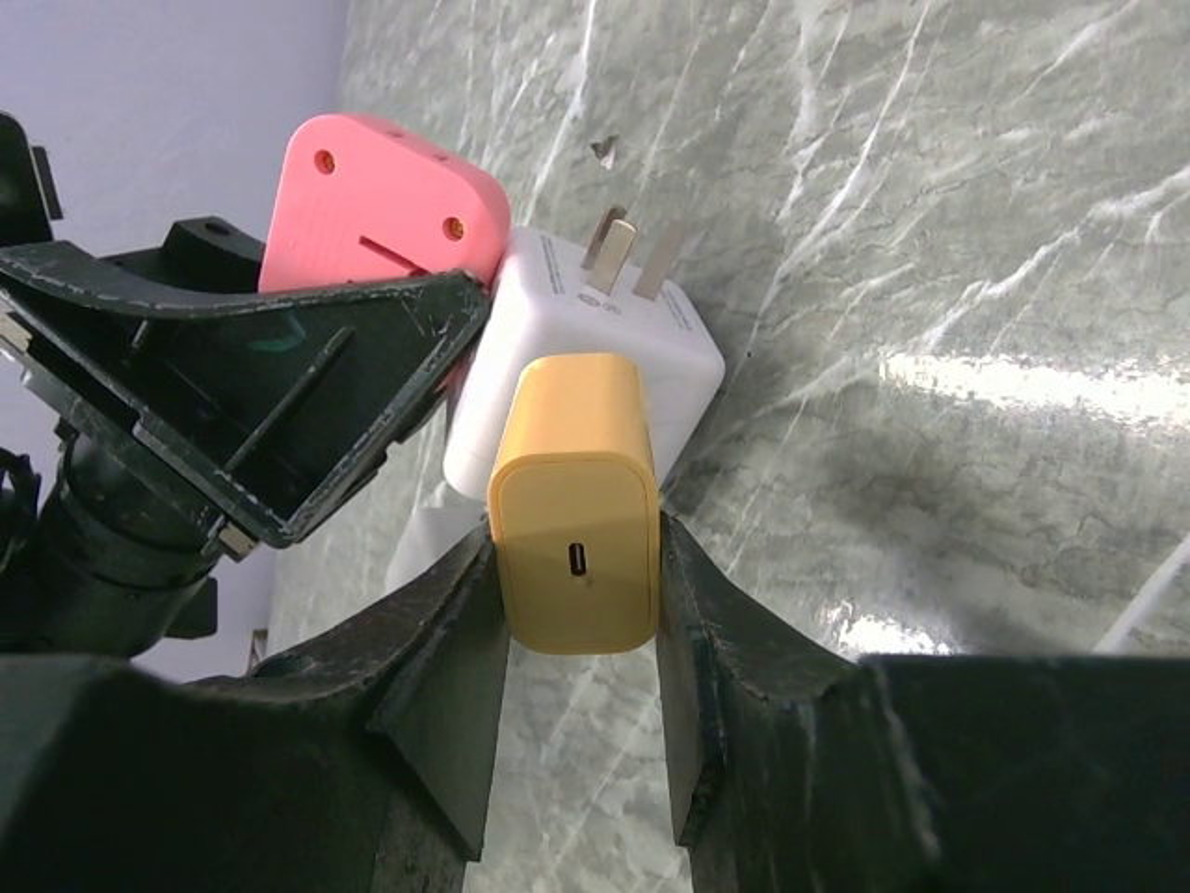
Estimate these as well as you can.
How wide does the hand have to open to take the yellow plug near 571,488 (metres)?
0.027 metres
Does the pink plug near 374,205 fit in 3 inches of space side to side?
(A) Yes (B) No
(A) Yes
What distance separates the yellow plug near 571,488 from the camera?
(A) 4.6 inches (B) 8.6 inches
(A) 4.6 inches
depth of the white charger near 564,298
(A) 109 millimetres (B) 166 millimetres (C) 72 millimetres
(B) 166 millimetres
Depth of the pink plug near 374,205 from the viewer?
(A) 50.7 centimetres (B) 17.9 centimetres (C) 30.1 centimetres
(B) 17.9 centimetres
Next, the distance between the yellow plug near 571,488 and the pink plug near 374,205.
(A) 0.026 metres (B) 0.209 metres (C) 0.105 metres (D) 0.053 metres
(C) 0.105 metres
